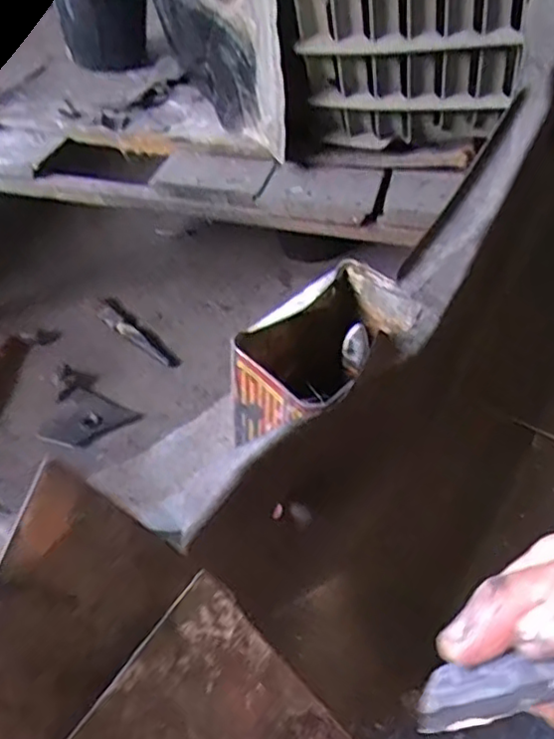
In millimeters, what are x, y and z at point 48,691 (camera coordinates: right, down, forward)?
(-61, 86, 176)

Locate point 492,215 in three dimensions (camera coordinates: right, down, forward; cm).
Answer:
(16.8, -11.9, 51.9)

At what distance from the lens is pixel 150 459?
2.401 ft

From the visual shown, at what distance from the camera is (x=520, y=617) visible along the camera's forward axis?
180 mm

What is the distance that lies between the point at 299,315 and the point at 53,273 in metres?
0.597

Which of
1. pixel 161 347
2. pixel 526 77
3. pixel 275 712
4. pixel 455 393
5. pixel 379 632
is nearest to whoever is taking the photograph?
pixel 275 712

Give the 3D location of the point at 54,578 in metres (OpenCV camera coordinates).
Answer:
(-0.067, 0.063, 0.203)

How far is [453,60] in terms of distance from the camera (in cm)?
56.6

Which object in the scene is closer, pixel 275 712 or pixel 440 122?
pixel 275 712

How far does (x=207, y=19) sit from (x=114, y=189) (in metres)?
0.177

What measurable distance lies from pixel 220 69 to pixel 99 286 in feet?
1.548

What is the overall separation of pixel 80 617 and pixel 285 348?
0.406m

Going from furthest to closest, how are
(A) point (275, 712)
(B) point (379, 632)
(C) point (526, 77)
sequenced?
(B) point (379, 632), (C) point (526, 77), (A) point (275, 712)

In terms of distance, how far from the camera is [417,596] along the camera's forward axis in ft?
1.858

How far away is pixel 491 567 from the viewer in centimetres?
61.5

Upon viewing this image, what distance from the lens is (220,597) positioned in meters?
0.203

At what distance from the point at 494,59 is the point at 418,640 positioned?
0.486 m

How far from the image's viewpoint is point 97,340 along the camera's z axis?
2.863 ft

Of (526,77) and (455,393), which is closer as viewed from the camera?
(526,77)

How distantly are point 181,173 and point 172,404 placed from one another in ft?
0.855

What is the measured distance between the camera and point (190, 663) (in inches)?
7.13

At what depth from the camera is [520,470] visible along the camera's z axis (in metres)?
0.678

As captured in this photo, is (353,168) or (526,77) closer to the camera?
(526,77)
